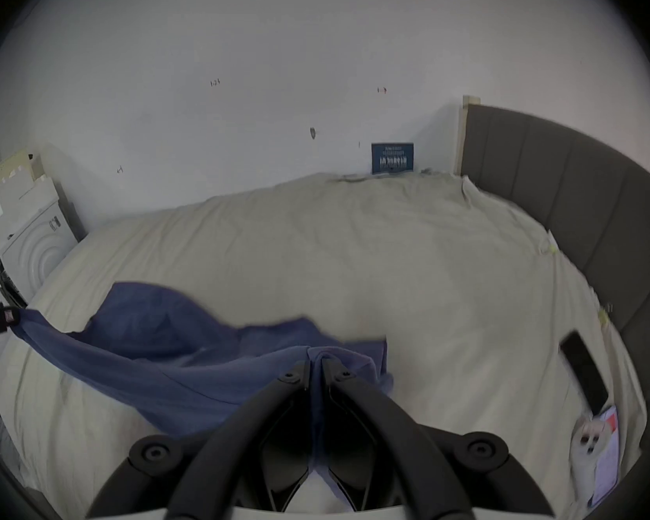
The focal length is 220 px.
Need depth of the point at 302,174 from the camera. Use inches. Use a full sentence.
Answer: The point at 302,174 is at a depth of 34.0in.
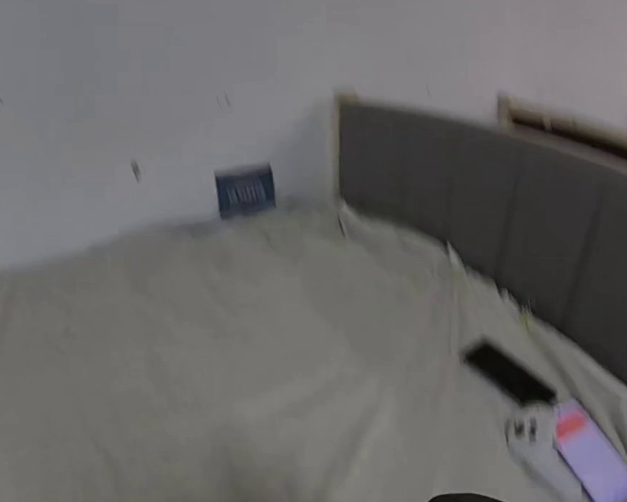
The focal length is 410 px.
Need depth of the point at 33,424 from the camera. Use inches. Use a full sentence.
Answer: The point at 33,424 is at a depth of 17.3in.
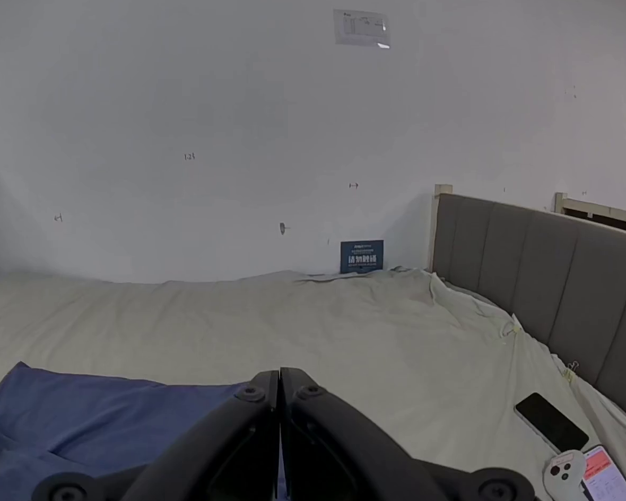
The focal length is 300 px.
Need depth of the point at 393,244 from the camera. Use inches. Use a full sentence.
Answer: The point at 393,244 is at a depth of 47.6in.
